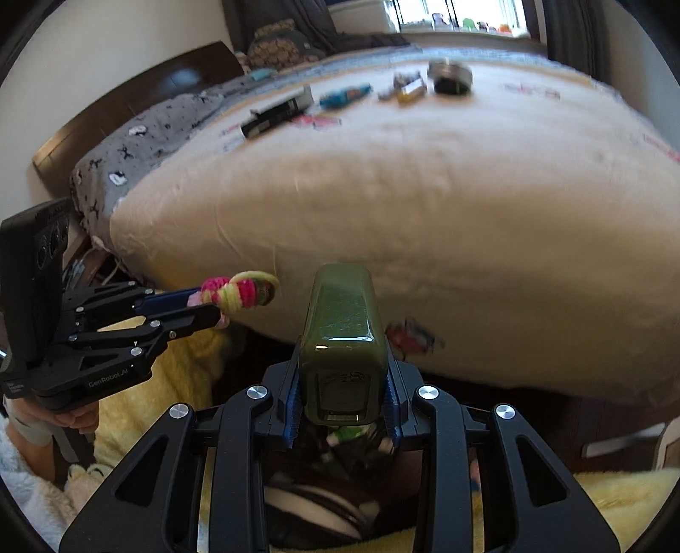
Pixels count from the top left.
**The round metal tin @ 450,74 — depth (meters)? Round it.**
0.24 m

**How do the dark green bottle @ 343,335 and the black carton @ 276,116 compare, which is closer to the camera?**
The dark green bottle

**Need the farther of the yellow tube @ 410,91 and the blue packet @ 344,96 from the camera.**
The blue packet

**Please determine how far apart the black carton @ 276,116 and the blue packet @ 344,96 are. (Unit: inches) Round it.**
4 in

